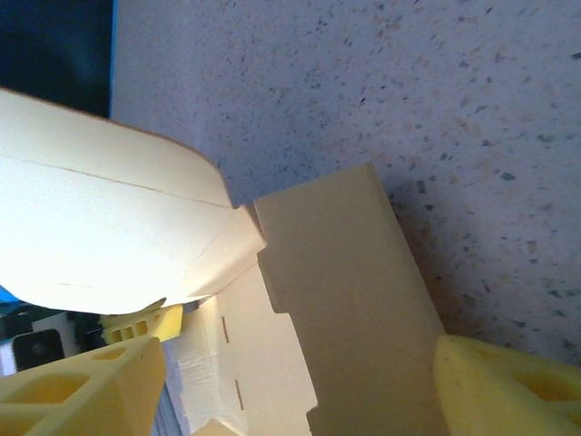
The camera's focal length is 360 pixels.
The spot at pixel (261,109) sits 20.7 centimeters from the camera.
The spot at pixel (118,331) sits 27.9 centimeters from the camera.
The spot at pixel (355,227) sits 10.6 centimeters from the camera.
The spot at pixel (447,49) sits 11.3 centimeters from the camera.
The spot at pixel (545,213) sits 9.3 centimeters from the camera.
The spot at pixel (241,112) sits 22.6 centimeters from the camera.
